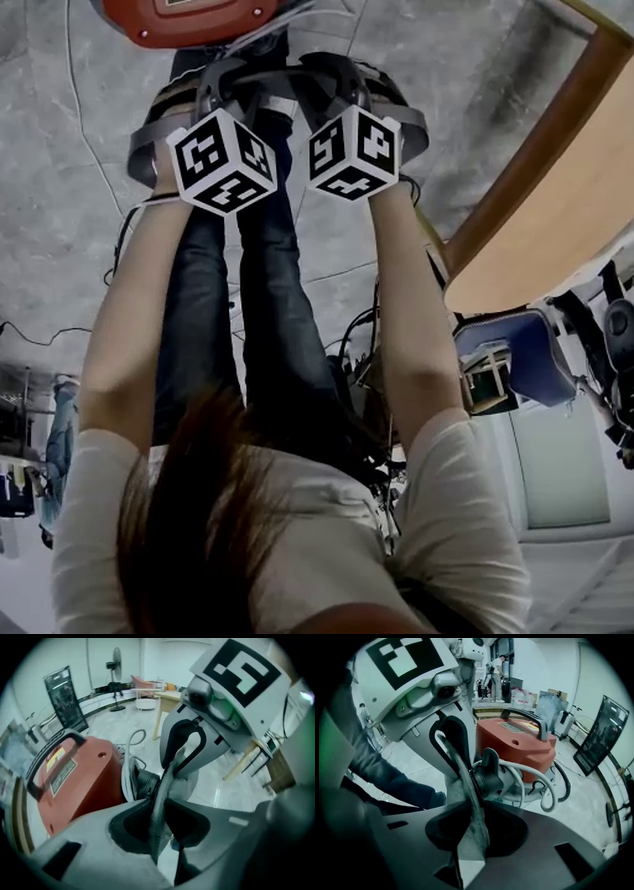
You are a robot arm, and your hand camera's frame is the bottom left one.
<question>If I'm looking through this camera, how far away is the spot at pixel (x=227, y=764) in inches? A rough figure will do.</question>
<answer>28</answer>
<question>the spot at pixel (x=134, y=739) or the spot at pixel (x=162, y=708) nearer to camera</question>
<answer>spot at pixel (x=162, y=708)</answer>
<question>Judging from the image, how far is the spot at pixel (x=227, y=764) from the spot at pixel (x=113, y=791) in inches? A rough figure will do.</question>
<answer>43</answer>
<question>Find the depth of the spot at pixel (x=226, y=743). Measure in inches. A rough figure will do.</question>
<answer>3</answer>
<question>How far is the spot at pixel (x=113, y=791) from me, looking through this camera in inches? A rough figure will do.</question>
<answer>3</answer>
